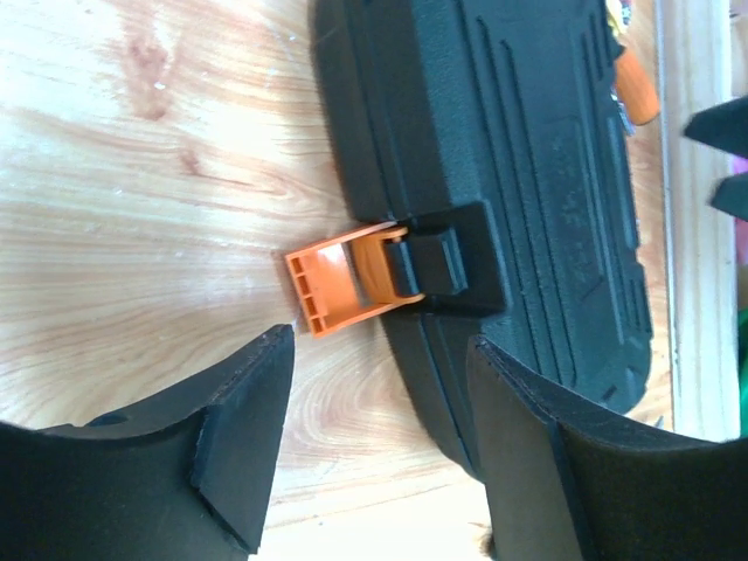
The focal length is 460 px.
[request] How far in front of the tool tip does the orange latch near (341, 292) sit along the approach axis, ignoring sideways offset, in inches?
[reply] 1.5 inches
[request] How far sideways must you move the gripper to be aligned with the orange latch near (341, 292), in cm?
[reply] 1.7 centimetres left
